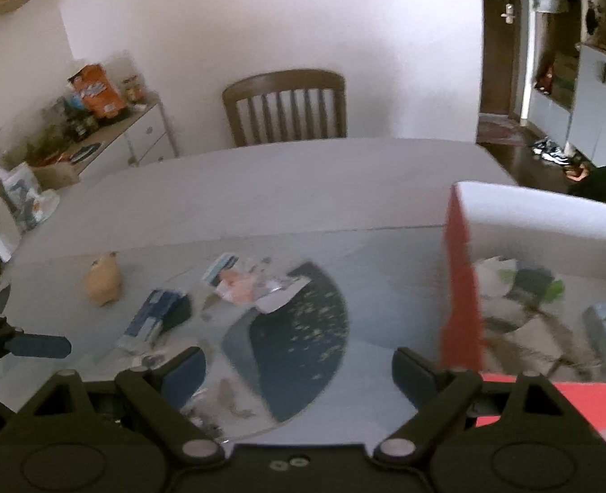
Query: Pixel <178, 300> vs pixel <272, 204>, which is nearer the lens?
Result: pixel <178, 300>
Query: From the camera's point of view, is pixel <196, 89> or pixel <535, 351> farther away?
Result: pixel <196, 89>
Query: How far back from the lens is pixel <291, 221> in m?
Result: approx. 0.467 metres
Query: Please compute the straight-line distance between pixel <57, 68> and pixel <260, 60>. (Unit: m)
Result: approx. 0.850 metres
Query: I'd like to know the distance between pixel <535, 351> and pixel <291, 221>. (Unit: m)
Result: approx. 0.346 metres
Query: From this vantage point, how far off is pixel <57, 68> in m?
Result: approx. 0.941 metres
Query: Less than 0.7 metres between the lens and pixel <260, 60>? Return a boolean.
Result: false
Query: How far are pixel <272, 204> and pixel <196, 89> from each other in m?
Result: approx. 0.961 metres
